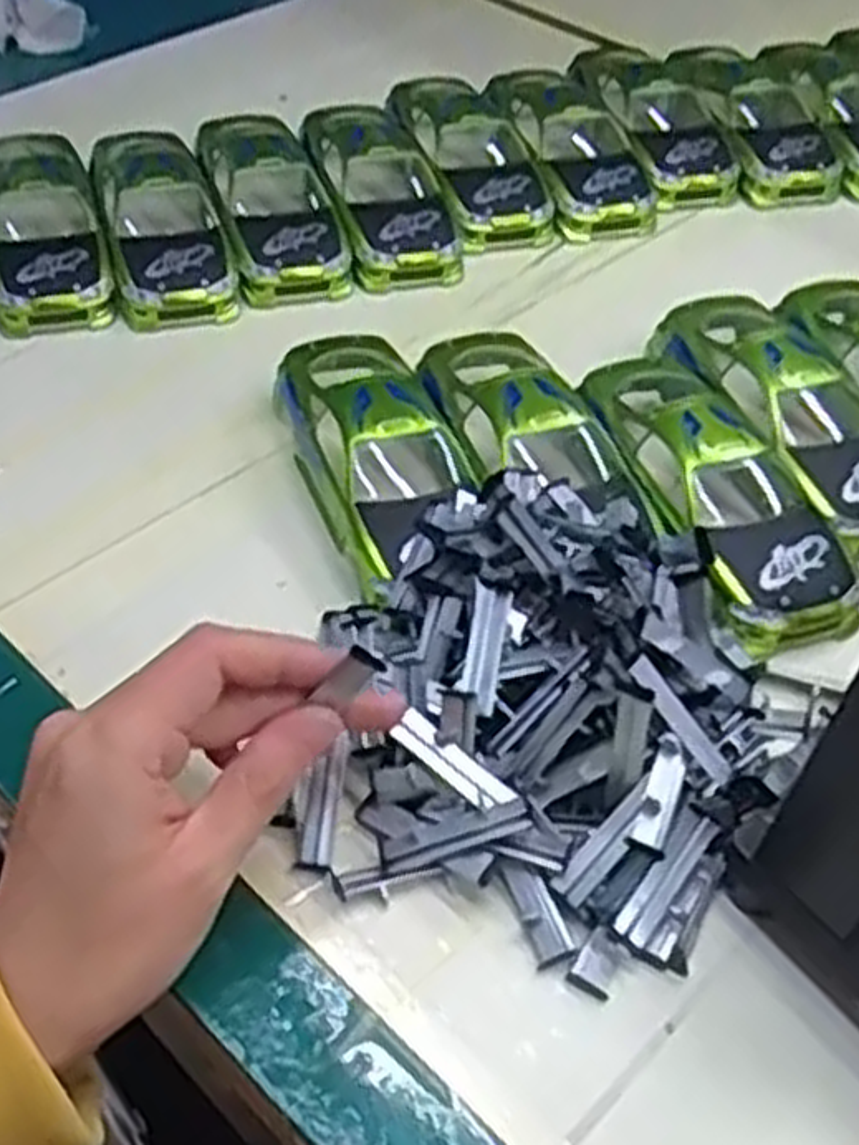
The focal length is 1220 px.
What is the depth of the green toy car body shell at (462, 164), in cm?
58.4
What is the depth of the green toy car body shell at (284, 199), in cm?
54.8
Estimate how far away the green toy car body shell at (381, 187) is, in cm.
56.3
